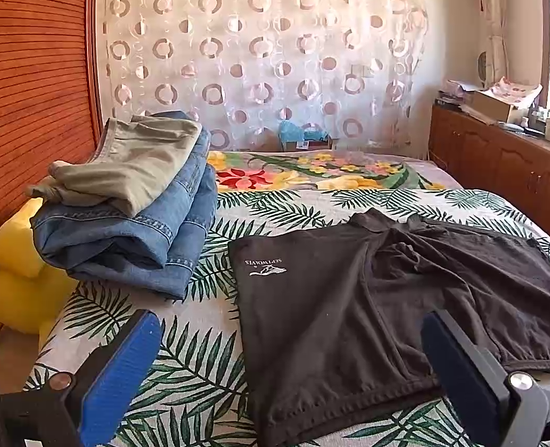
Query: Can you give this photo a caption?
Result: A robot gripper faces a dark garment and a pile of folded clothes on a bed.
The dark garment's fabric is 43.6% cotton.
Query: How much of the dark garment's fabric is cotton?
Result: 43.6%
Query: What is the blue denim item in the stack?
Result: Folded jeans
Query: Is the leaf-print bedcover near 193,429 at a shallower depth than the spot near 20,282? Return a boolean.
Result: true
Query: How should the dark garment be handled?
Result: Grip its edges and fold it gently
